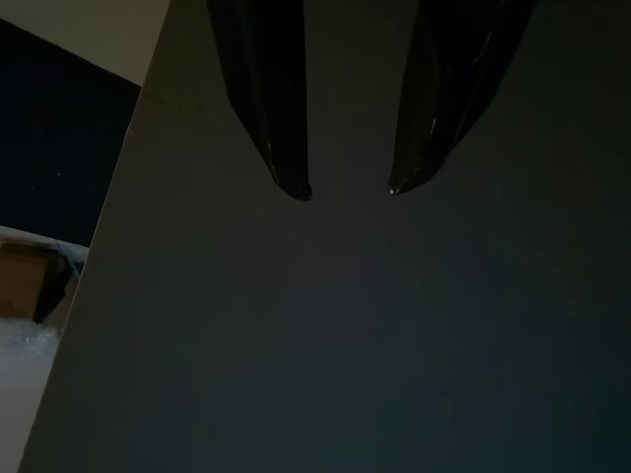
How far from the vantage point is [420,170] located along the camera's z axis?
9.0 centimetres

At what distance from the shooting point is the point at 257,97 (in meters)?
0.07

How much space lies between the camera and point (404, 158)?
0.09 m

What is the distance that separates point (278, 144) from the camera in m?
0.08

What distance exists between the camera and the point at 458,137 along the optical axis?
8.3 cm

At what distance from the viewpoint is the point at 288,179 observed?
9.4 cm

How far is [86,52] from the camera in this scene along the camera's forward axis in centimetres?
87.9

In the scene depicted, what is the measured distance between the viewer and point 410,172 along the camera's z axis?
0.301 ft
